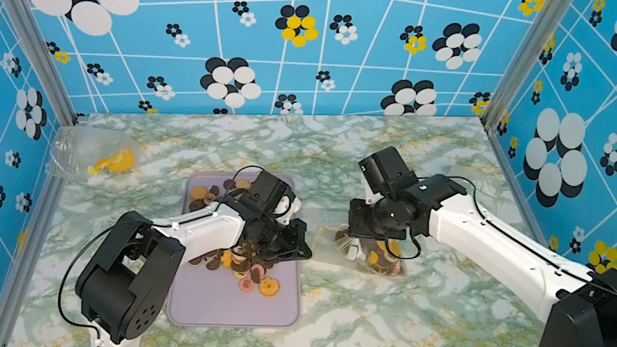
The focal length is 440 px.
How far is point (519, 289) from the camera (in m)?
0.496
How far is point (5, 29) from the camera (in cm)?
96.7
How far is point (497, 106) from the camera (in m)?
1.196
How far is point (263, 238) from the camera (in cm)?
80.7
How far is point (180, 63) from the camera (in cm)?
112.7
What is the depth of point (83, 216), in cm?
103.4
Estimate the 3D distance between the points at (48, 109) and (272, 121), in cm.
60.4
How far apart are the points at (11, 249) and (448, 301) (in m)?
0.965
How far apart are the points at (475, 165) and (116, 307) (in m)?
0.968
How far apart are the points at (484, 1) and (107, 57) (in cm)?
90.0
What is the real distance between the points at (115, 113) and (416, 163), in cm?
83.5
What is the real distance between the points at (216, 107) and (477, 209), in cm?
80.9
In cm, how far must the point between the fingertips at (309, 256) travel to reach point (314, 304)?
9.7
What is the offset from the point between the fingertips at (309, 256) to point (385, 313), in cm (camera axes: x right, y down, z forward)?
15.2, 11.1, -1.9
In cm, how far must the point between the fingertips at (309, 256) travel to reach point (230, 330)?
21.7
